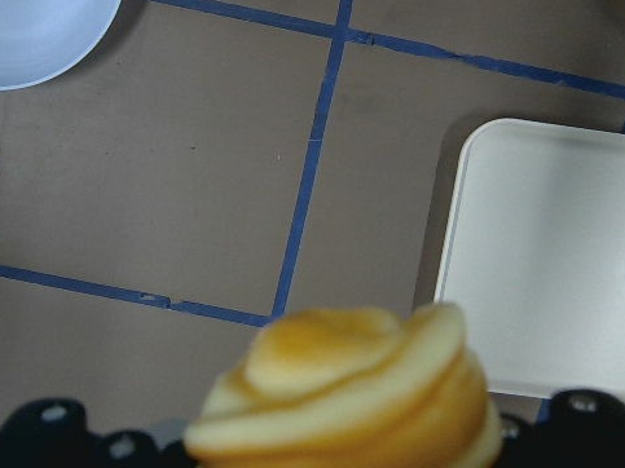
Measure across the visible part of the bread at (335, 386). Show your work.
Actual size ≈ 5.8 cm
Opposite edges: (214, 386), (485, 386)
Size in pixels = 485 − 214 = 271 px
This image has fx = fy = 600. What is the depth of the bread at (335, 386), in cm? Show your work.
Depth = focal length × actual size / size in pixels = 600 × 5.8 / 271 = 12.8 cm
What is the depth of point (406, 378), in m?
0.123
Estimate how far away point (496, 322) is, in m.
0.488
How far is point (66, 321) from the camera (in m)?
0.491
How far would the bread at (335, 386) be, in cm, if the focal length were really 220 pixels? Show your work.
Depth = focal length × actual size / size in pixels = 220 × 5.8 / 271 = 4.7 cm
